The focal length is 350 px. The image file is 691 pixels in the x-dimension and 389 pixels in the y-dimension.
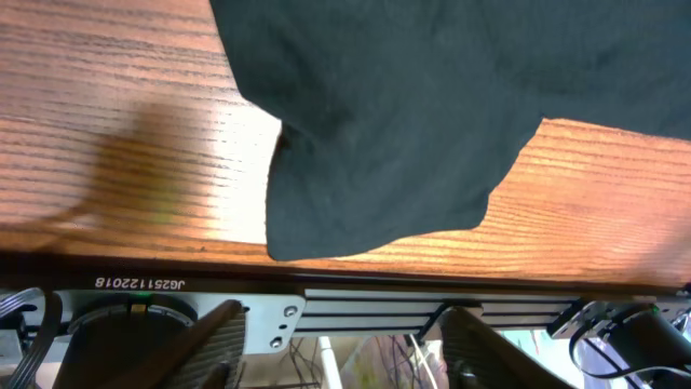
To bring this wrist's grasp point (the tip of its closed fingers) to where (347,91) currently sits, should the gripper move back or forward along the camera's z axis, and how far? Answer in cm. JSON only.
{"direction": "forward", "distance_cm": 8.4}

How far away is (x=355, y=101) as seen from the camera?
0.183m

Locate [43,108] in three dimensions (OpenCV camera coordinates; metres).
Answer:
(-0.133, -0.038, 0.152)

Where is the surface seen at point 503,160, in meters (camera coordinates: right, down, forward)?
(0.103, -0.023, 0.231)

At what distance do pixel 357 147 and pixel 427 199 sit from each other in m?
0.068

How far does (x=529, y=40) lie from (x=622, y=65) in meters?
0.074

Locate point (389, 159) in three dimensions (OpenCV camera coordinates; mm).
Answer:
(25, -21, 206)

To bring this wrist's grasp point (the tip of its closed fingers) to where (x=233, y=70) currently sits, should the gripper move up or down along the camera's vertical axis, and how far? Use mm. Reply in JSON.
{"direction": "up", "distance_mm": 91}

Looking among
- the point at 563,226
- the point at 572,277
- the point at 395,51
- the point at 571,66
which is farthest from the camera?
the point at 572,277

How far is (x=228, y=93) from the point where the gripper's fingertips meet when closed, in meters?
0.123

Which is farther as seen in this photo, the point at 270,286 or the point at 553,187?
the point at 553,187

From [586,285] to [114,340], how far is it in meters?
0.433

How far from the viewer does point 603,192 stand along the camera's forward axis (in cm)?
28.7

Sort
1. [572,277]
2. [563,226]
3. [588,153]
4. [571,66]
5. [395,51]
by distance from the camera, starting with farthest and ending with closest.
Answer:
[572,277] → [563,226] → [588,153] → [571,66] → [395,51]

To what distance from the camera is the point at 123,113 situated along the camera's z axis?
0.162m

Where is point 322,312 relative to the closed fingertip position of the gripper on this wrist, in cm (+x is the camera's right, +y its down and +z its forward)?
(-1.8, 5.6, 17.3)

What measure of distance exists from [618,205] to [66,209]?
1.329ft

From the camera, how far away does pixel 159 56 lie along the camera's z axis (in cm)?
15.1

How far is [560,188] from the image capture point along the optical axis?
27.1 cm

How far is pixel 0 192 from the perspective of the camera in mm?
170

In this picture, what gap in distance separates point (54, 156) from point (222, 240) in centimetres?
9.6

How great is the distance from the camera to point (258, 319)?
0.240m

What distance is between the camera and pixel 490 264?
0.313 metres

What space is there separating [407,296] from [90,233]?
0.220 m

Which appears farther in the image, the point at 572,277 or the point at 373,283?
the point at 572,277

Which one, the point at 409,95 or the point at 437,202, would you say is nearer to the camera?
the point at 409,95

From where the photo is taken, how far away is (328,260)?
0.256 metres
